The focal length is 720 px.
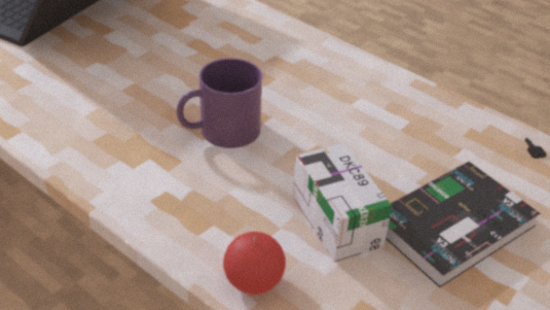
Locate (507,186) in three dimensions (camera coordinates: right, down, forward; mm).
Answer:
(315, 43, 970)

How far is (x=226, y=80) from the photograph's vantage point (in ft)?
3.395

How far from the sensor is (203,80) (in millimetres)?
999

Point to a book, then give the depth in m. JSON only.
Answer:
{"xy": [456, 222], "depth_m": 0.883}

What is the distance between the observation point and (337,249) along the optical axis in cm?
84.4

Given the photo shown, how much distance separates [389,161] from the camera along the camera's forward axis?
100.1 cm

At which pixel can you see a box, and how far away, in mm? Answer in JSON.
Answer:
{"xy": [340, 202], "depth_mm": 832}

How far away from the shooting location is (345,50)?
1213 mm

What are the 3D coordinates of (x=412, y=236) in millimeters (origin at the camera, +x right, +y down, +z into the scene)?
(166, 98, 863)

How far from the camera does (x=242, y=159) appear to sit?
0.993 meters

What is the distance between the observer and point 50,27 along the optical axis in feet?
4.001

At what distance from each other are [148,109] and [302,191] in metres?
0.303

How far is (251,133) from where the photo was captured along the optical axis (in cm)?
100.7

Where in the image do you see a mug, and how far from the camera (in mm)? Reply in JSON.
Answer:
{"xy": [227, 110], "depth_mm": 966}

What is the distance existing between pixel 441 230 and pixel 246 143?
30.1cm
